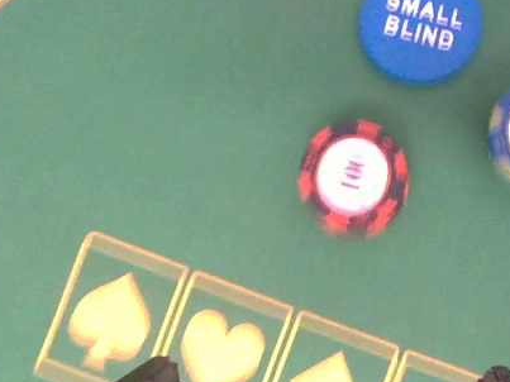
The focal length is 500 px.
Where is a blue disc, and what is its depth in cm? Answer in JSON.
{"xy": [420, 12], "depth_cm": 19.5}
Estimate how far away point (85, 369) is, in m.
0.196
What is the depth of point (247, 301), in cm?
19.7
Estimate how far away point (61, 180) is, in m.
0.198
